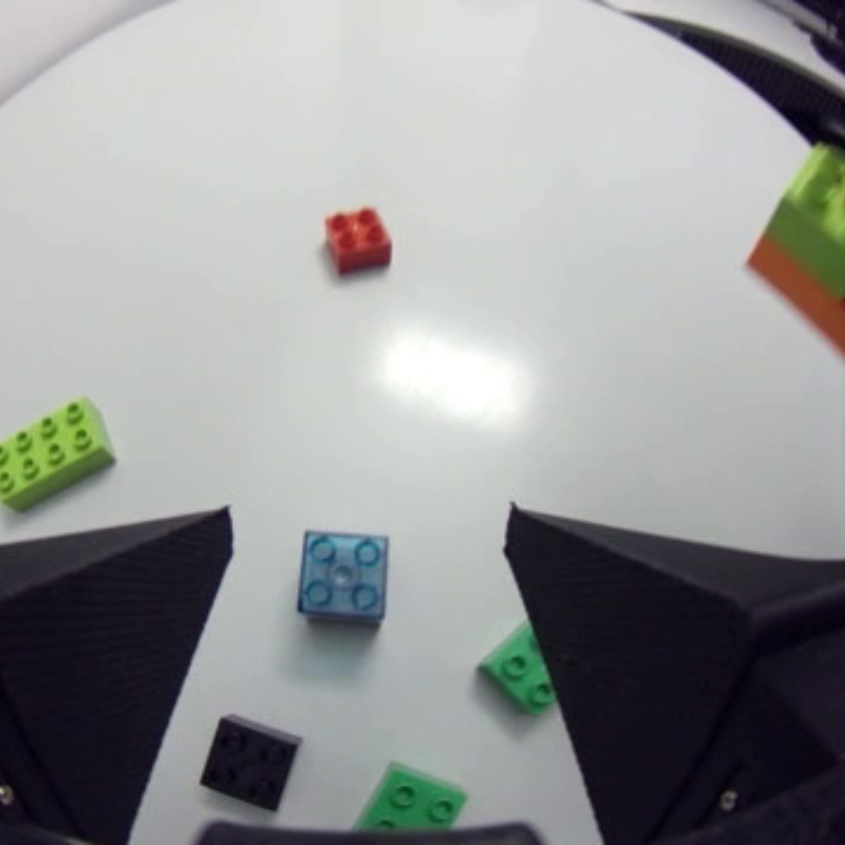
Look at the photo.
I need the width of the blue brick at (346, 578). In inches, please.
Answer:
1.2 inches
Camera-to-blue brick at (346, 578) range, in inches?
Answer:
7.1 inches
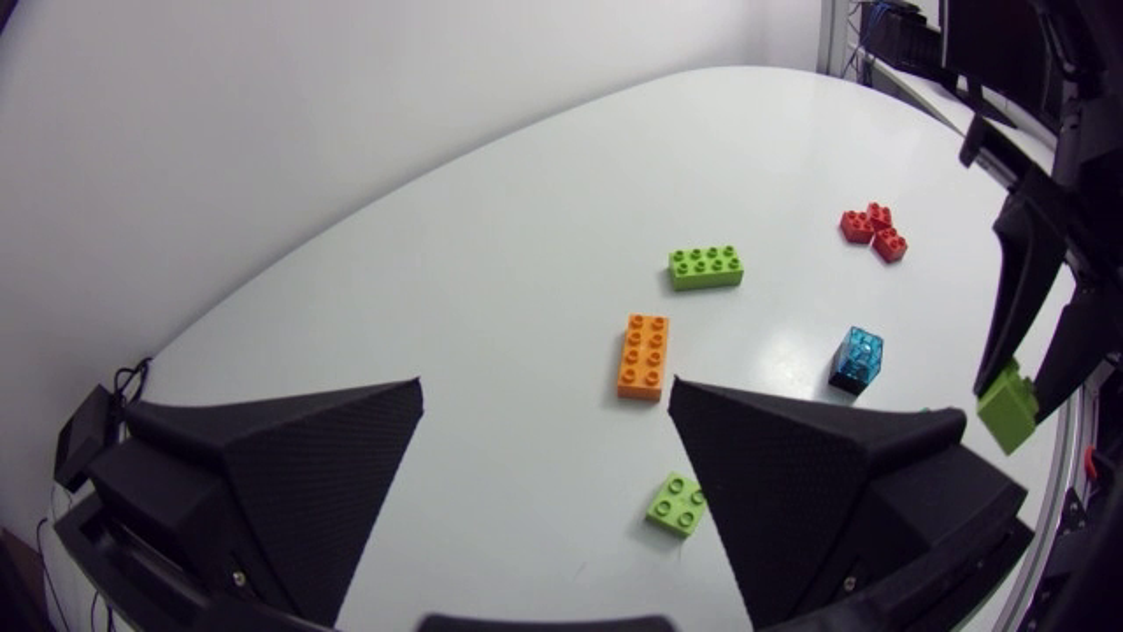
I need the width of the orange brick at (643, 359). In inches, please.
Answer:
1.2 inches
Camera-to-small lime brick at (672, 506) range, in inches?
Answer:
7.8 inches
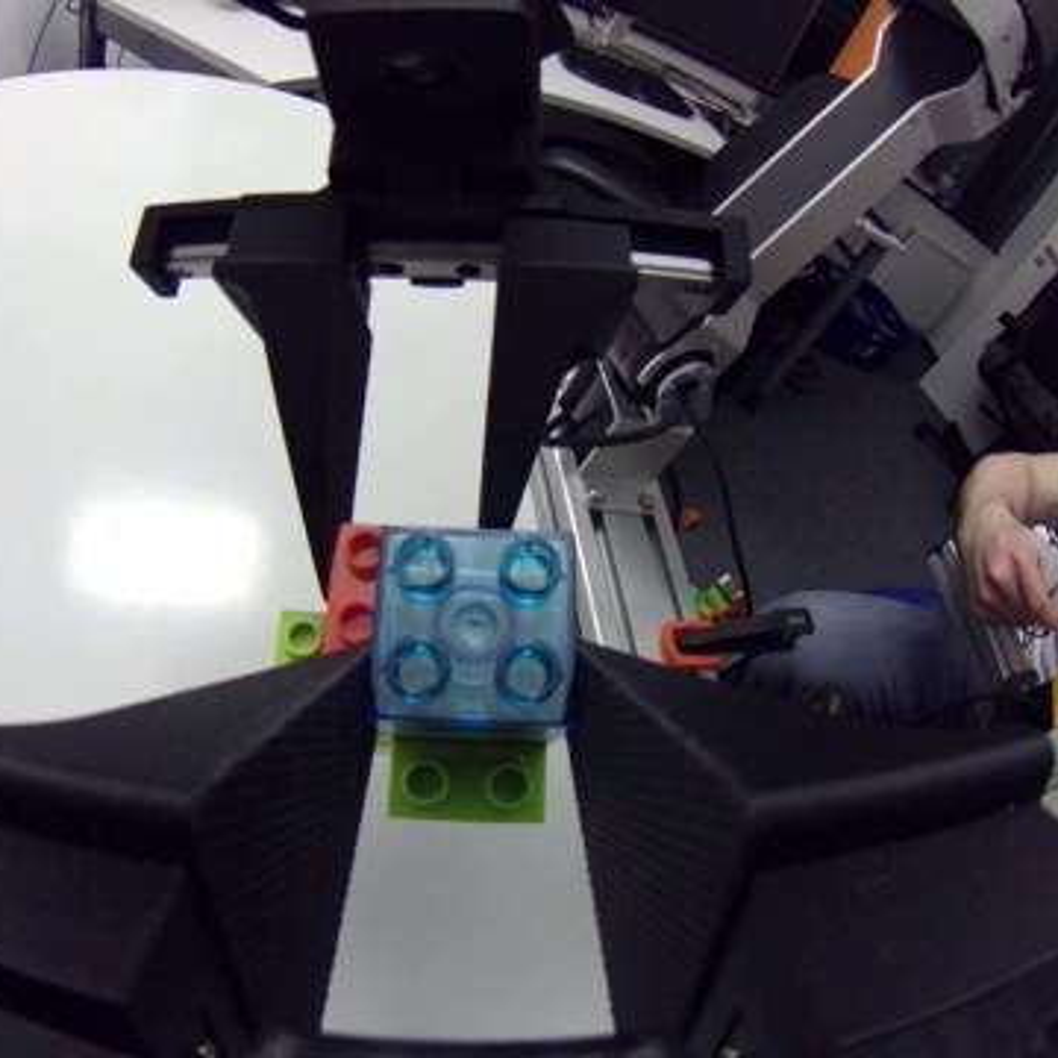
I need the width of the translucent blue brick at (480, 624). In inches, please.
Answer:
1.2 inches
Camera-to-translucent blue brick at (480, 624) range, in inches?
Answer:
3.9 inches
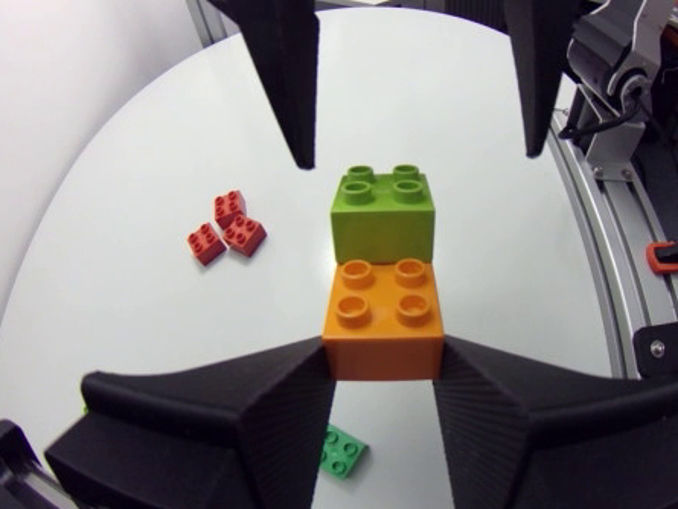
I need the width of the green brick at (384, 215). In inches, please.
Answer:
1.2 inches
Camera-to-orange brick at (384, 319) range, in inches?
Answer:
3.6 inches
